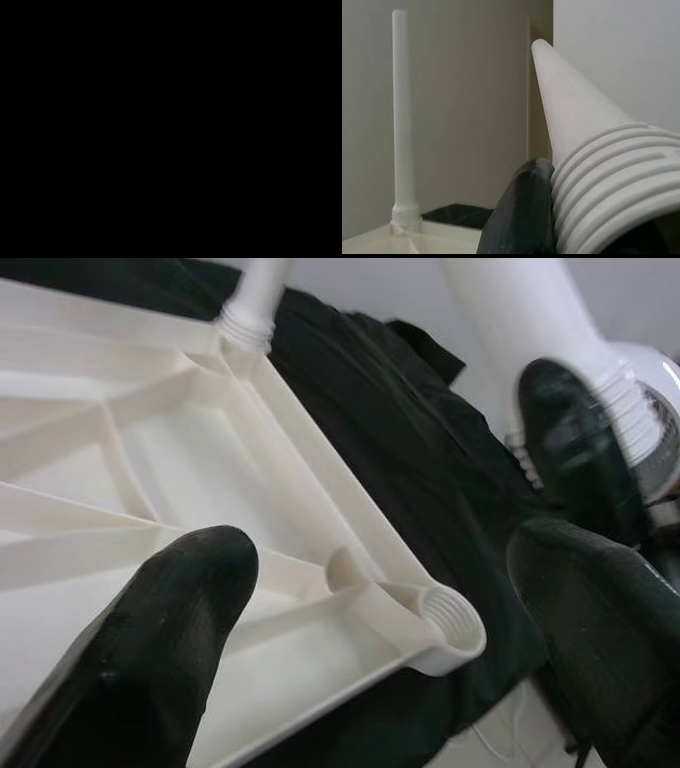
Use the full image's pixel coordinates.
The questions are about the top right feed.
Check if the spot at pixel (x=565, y=215) is closer to camera than the spot at pixel (x=395, y=112). Answer: yep
How far from the camera would you say the ribbed collar at (x=640, y=190) is? Answer: 5.3 centimeters
Not the pixel distance, the real one: how far is the spot at pixel (x=574, y=190) from the ribbed collar at (x=640, y=190)? Answer: 1.4 centimeters
